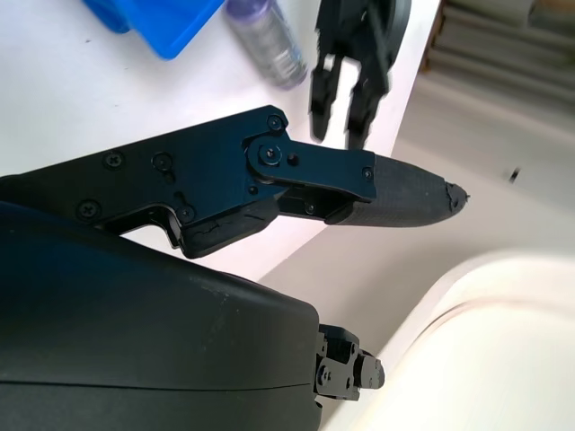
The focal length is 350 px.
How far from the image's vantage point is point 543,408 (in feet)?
2.349

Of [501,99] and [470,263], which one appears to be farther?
[501,99]

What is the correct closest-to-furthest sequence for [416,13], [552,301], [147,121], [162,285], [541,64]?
[162,285], [147,121], [416,13], [552,301], [541,64]

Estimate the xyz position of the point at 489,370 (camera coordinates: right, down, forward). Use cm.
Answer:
(41.8, 33.2, 75.4)

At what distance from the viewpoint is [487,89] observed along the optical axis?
4.027 feet

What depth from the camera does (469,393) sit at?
72.1 cm

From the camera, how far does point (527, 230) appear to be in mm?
939

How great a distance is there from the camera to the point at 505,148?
1110mm

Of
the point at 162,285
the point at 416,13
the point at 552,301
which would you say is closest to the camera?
the point at 162,285

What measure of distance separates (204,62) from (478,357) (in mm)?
796

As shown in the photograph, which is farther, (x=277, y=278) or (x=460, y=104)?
(x=460, y=104)

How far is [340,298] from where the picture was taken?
2.590 feet

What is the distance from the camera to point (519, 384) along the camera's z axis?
0.741 m

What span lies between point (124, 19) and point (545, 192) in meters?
1.140

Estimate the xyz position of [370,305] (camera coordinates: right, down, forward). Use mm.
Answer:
(170, 201, 796)

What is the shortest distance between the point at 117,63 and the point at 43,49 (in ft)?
0.170

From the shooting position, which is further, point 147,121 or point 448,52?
point 448,52

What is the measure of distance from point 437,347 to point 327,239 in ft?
1.118

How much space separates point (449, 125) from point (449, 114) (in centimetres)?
5.7

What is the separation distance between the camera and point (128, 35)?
28.1 centimetres

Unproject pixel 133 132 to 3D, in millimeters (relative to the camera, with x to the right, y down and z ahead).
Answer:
(-151, -78, 328)

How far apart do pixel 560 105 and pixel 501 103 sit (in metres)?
0.174

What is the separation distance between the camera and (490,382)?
0.738m
